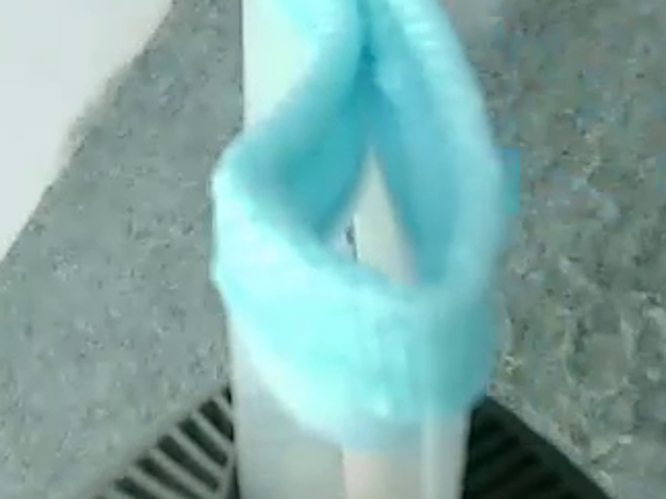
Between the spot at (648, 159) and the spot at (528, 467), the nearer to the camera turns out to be the spot at (528, 467).
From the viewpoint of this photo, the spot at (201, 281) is 0.42 meters away.
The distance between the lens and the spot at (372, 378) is 0.09 meters.
